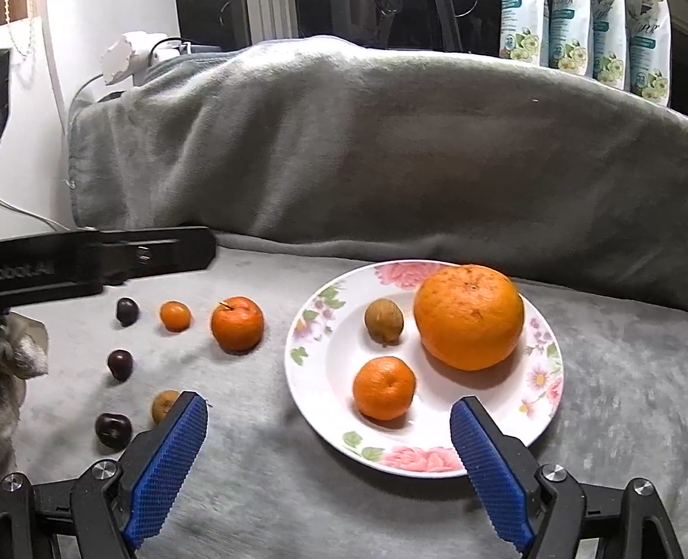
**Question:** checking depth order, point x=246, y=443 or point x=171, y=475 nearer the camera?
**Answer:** Point x=171, y=475 is nearer the lens.

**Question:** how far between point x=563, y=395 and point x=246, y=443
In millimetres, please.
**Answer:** Somewhere around 215 millimetres.

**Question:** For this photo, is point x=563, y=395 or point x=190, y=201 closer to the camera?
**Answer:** Point x=563, y=395, it seems.

